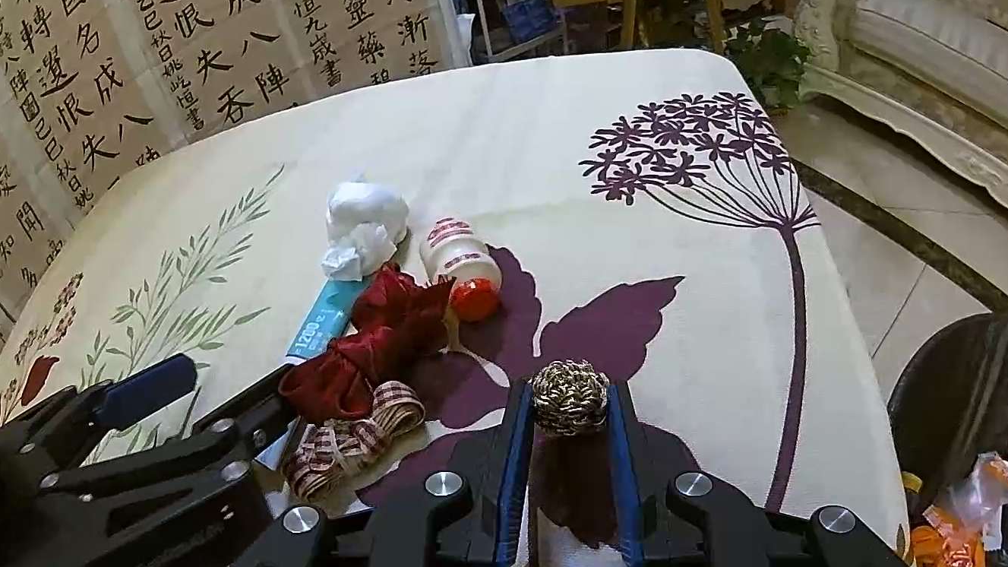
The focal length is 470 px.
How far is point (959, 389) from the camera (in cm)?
22.3
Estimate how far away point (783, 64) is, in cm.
112.0
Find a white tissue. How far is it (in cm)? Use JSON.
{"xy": [364, 216], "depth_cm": 18.1}
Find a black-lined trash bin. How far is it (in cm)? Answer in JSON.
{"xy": [951, 415], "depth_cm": 22.5}
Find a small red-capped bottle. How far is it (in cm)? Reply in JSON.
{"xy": [449, 251], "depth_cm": 16.6}
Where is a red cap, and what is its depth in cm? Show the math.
Position in the image: (475, 299)
Opposite edges: (449, 306), (497, 294)
Span in pixels = √((497 - 449)² + (306 - 294)²) = 49 px
Physical span ≈ 1.7 cm
Distance = focal length × physical span / span in pixels = 470 × 1.7 / 49 = 16.3 cm
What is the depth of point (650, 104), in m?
0.262
